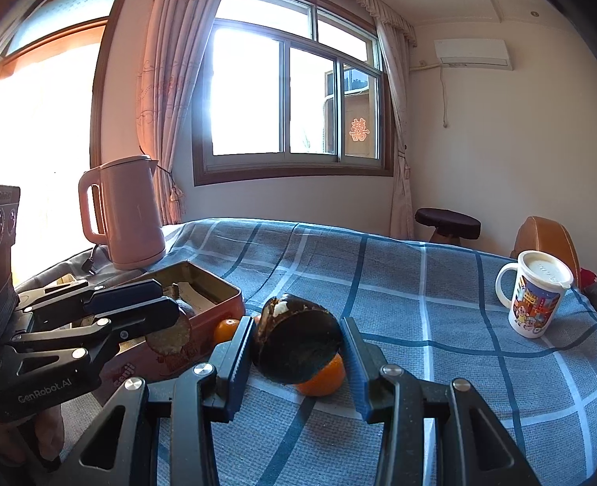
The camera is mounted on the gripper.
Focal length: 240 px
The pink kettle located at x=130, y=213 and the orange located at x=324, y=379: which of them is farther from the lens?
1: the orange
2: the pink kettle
2: the pink kettle
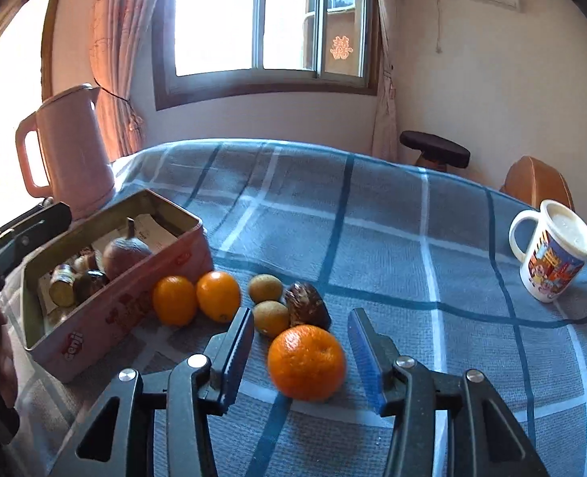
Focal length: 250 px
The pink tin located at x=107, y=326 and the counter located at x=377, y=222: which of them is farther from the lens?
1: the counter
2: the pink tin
1: the counter
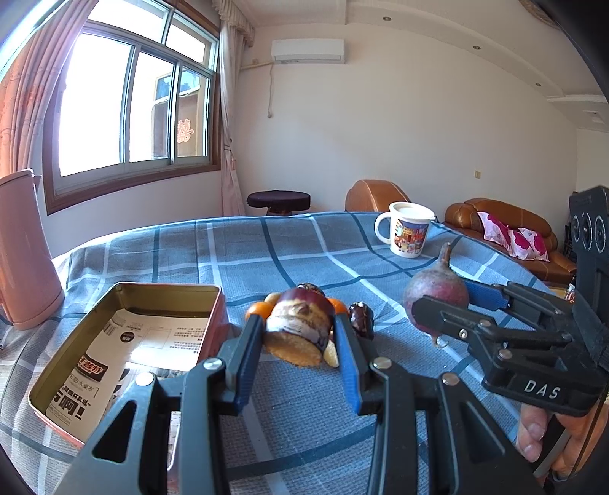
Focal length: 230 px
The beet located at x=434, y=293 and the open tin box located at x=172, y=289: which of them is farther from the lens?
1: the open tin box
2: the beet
1: the open tin box
